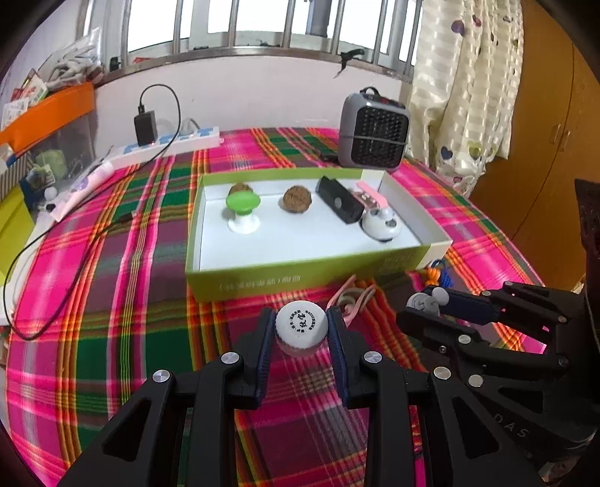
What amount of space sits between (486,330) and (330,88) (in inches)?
25.62

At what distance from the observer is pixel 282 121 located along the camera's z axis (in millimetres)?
552

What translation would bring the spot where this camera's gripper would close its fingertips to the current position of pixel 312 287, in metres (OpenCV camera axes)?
(0.010, -0.009, 0.051)

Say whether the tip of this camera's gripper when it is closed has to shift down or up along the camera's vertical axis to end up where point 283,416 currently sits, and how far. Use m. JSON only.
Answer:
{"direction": "down", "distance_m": 0.063}

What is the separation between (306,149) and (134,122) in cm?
34.7

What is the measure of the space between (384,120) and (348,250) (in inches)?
8.84

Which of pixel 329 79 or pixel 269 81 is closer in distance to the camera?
pixel 269 81

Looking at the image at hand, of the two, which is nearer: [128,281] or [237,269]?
[237,269]

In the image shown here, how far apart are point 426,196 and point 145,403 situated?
16.31 inches

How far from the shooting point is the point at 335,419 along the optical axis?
0.380 ft

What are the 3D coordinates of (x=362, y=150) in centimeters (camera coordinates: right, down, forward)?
(9.5, -16.0, 31.8)

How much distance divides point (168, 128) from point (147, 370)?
0.57 metres

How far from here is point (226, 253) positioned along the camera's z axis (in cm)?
20.1

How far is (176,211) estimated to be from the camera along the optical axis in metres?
0.24

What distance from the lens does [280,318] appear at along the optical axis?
0.362 ft

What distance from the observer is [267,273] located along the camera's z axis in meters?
0.15

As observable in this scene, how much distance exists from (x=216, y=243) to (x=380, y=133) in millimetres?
283

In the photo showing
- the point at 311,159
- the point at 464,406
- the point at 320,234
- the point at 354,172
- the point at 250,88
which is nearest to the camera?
the point at 464,406

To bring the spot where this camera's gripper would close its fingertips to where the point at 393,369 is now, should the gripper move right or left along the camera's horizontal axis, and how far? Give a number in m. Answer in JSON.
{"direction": "right", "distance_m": 0.033}

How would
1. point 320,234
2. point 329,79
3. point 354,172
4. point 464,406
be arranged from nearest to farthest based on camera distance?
point 464,406 < point 320,234 < point 354,172 < point 329,79

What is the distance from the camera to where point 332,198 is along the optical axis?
25.7cm

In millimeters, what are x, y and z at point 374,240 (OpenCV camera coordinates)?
(78, -15, 234)

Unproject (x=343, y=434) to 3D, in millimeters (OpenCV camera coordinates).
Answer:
(27, 111, 108)

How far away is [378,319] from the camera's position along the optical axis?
17.0cm

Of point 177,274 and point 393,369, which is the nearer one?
point 393,369

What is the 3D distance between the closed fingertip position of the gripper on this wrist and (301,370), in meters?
0.04

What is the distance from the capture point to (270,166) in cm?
33.0
